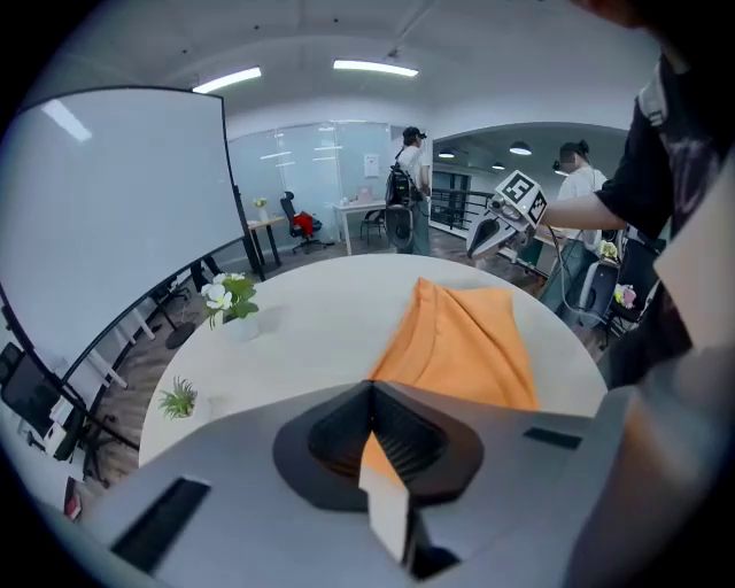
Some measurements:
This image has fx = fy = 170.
Query: What's the distance to the white-flowered plant at column 231, row 301 from the camera position, in metres? Digits only.
Result: 0.278
Query: For this image, determine the depth of pixel column 284, row 361. Give it in metres. Digits only.
Result: 0.300
Query: Which one is deeper in the image, pixel column 286, row 182 or pixel column 270, row 373?
Result: pixel column 286, row 182
